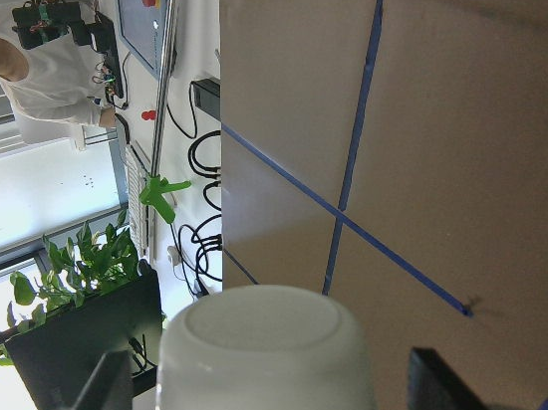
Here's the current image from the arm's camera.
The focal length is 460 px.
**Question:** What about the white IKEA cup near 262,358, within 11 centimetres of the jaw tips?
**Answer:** Yes.

